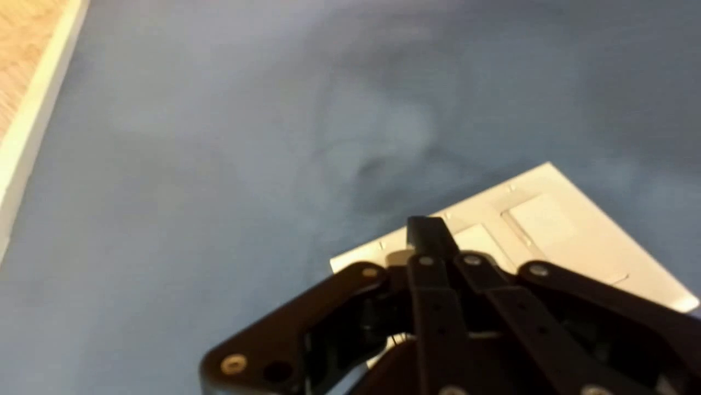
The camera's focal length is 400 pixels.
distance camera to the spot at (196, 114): 453 mm
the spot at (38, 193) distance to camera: 438 mm
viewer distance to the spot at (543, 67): 338 mm
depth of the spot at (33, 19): 1047 mm
